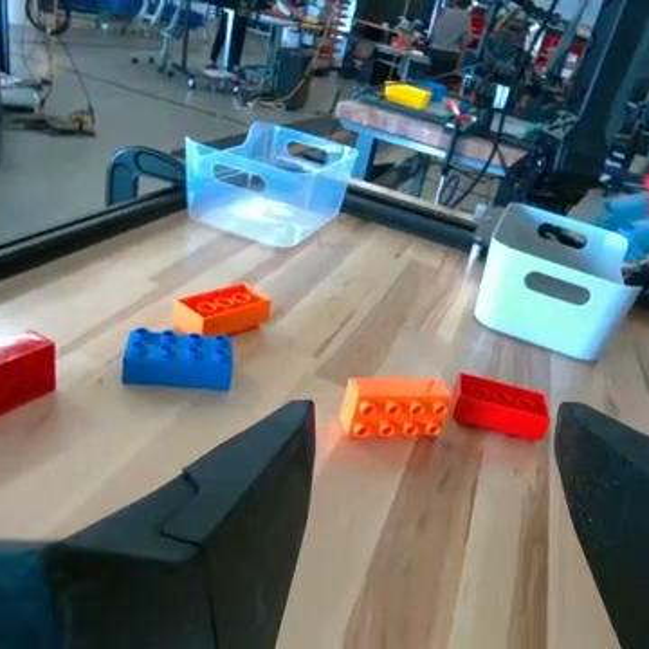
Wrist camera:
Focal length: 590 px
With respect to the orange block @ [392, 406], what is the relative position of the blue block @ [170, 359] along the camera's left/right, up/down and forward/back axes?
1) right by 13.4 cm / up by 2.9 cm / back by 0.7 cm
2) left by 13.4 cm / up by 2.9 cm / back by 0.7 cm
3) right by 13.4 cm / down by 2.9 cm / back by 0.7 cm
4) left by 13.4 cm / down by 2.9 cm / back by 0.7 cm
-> 2
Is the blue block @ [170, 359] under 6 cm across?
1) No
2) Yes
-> 2
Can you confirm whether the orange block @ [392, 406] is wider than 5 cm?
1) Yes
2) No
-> 2
